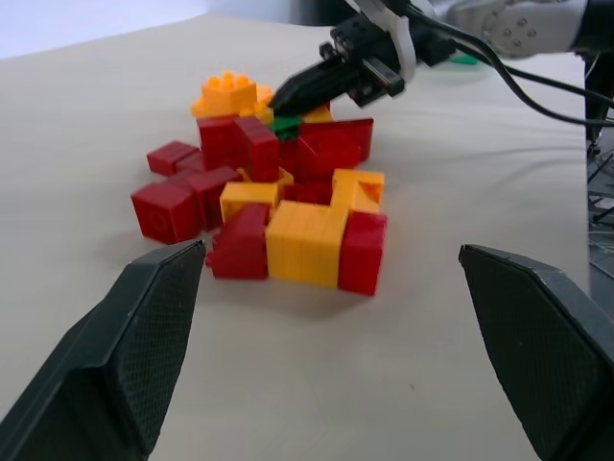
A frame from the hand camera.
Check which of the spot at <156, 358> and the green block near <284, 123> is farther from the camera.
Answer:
The green block near <284, 123>.
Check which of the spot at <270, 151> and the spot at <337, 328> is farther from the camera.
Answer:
The spot at <270, 151>.
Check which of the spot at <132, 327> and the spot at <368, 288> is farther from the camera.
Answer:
The spot at <368, 288>.
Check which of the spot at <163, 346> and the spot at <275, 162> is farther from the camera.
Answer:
The spot at <275, 162>.
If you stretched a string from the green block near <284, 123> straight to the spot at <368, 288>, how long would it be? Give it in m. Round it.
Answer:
About 0.16 m.
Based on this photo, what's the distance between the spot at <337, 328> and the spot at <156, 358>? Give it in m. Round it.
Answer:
About 0.12 m.
